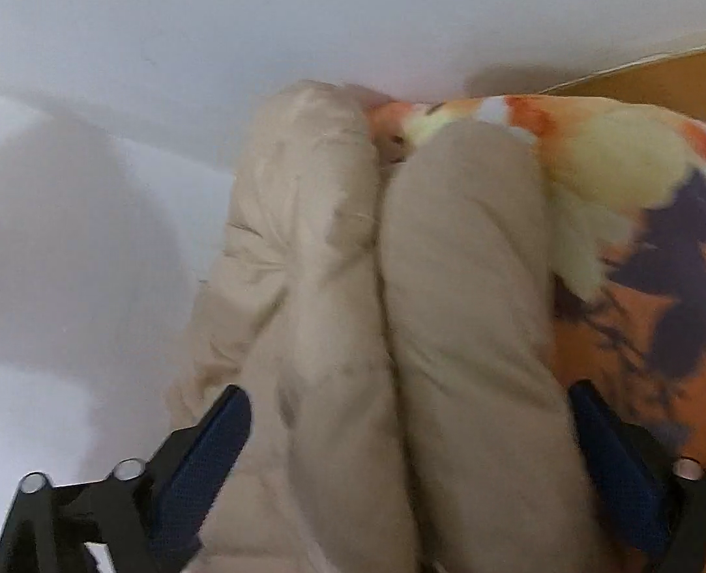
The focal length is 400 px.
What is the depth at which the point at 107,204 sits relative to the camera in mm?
449

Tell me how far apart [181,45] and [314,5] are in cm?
13.5

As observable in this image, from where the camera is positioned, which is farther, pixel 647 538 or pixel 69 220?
pixel 69 220

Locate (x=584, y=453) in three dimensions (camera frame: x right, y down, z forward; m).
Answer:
(0.058, 0.043, 0.082)

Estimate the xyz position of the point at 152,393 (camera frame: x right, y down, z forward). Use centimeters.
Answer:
(-28.4, 14.8, 49.3)

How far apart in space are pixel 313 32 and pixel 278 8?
2.8 centimetres

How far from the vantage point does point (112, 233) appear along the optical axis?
0.456 meters

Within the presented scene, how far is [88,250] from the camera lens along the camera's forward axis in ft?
1.452

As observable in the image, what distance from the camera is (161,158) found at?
473mm

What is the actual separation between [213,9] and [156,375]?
1.493 ft

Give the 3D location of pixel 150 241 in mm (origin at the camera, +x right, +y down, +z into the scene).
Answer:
(-272, -59, 480)

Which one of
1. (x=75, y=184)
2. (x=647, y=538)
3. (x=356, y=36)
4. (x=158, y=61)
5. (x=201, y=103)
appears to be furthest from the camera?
(x=75, y=184)

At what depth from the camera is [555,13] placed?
0.434 feet

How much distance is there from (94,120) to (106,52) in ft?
0.644

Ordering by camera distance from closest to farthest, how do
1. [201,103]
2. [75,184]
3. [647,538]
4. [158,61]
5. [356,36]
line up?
[647,538]
[356,36]
[158,61]
[201,103]
[75,184]

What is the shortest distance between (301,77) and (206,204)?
0.295m

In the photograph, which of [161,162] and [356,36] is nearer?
[356,36]

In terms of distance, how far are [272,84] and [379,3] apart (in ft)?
0.456

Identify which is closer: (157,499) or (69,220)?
(157,499)

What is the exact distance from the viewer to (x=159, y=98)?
0.354 metres

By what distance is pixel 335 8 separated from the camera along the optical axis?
0.604 feet

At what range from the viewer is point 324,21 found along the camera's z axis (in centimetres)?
19.8

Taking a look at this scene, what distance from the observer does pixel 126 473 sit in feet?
0.229
